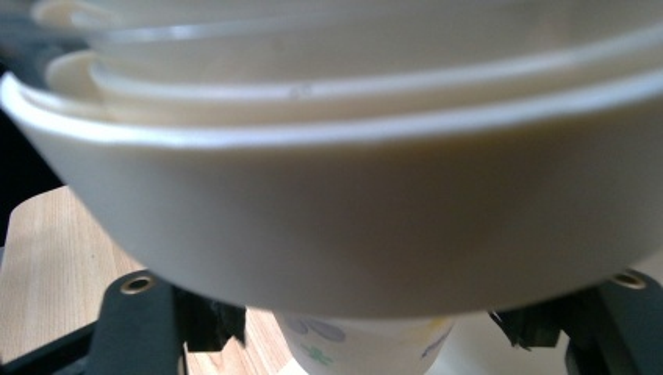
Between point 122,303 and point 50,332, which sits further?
point 50,332

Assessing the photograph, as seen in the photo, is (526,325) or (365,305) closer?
(365,305)

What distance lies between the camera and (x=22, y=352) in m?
0.219

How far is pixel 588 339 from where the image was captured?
6.7 cm

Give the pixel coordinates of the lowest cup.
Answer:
[363, 344]

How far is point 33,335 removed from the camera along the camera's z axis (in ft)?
0.751

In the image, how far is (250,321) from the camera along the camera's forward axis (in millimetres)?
221

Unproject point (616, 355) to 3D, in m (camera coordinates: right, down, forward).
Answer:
(0.047, 0.028, 0.056)

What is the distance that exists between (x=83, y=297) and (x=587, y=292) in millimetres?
306

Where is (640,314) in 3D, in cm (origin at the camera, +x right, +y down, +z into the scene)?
(5.4, 2.2, 5.9)

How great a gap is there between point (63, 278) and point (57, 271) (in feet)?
0.045

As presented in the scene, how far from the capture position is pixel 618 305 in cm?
6.1

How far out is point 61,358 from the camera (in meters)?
0.063

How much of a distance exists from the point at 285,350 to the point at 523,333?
0.156 m

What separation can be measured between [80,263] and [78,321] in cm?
6.5

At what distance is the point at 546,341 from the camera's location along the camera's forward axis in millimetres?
79

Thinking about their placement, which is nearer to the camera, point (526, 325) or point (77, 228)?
point (526, 325)

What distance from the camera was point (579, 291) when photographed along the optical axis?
69 millimetres
